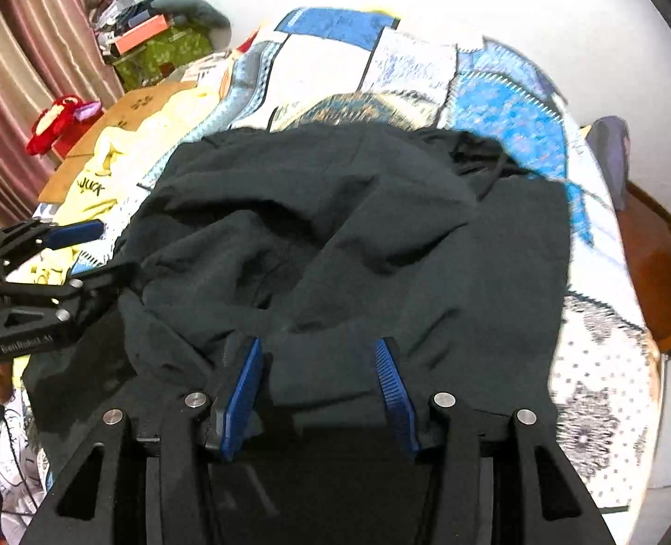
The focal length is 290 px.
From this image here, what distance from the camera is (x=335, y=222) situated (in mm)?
167

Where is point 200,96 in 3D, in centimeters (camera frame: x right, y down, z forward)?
(-26.3, -35.4, 44.7)

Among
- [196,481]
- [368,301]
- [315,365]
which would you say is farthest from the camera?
[368,301]

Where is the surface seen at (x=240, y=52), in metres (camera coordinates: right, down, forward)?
(-0.190, -0.464, 0.448)

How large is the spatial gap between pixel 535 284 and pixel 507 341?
0.057 metres

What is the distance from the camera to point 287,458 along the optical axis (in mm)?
124

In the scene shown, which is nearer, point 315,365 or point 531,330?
point 315,365

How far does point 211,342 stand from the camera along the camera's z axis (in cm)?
13.5

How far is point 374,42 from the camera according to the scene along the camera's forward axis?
0.443 m

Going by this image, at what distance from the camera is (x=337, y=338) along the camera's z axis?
0.146 metres

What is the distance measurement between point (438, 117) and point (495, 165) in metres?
0.114

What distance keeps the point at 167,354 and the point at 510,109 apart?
519 mm

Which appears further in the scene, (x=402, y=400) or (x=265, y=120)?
(x=265, y=120)

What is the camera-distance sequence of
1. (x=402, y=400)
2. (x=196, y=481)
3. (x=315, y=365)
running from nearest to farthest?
1. (x=196, y=481)
2. (x=402, y=400)
3. (x=315, y=365)

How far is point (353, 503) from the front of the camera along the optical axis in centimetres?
11.2

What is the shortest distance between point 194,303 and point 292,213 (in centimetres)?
7.5

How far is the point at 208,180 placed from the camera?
6.30 inches

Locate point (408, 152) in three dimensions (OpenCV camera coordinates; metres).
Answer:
(0.058, -0.093, 0.205)

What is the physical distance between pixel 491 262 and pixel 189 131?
0.501 metres

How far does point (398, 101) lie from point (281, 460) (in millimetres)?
380

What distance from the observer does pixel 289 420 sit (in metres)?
0.130

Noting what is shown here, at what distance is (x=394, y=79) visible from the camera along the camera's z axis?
427 mm

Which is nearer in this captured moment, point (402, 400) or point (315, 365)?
point (402, 400)
